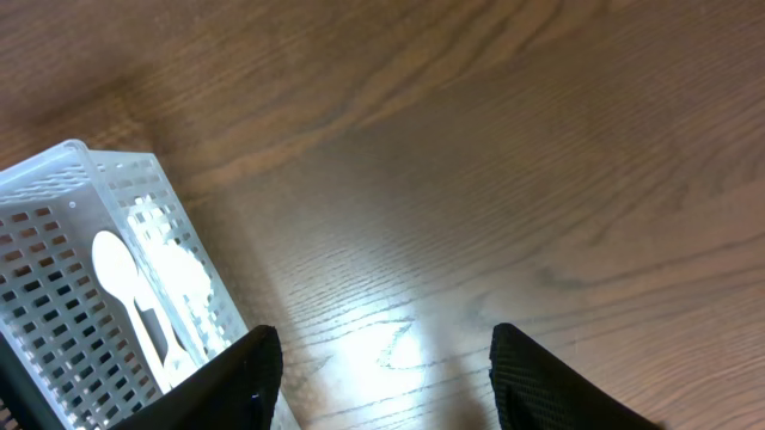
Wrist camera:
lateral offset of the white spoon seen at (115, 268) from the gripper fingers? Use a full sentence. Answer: Compared with the fingertips, the white spoon seen at (115, 268) sits off to the side by 24.2 centimeters to the left.
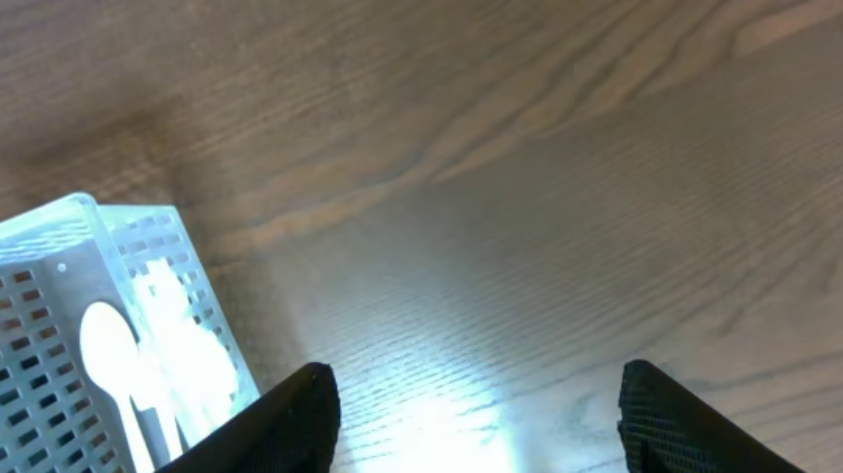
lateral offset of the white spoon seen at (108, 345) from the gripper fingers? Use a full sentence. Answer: Compared with the fingertips, the white spoon seen at (108, 345) sits off to the side by 25.3 centimeters to the left.
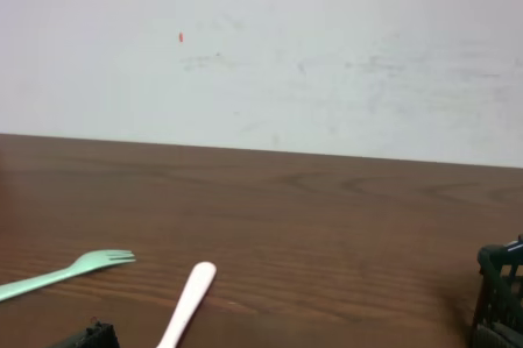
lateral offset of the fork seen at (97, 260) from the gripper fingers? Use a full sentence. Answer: Compared with the fingertips, the fork seen at (97, 260) sits off to the side by 18.6 centimeters to the left.
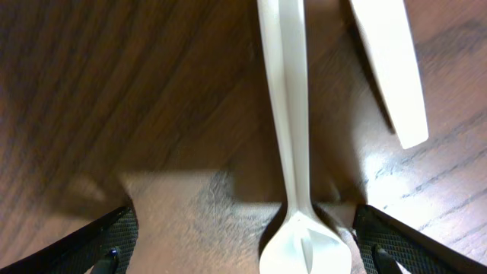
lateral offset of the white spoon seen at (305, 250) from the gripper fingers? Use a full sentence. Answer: Compared with the fingertips, the white spoon seen at (305, 250) sits off to the side by 2.6 centimeters to the right.
